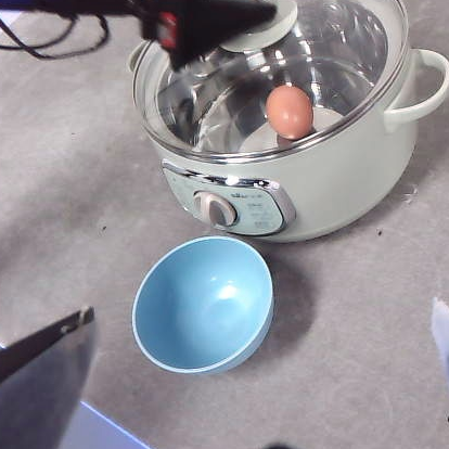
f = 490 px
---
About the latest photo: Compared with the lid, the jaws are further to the left in the image.
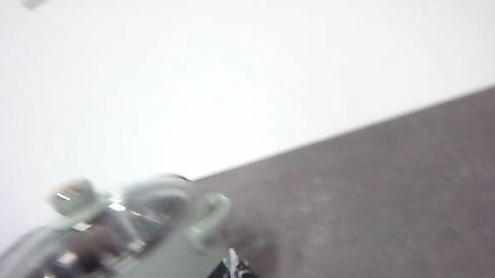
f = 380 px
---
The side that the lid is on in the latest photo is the left.
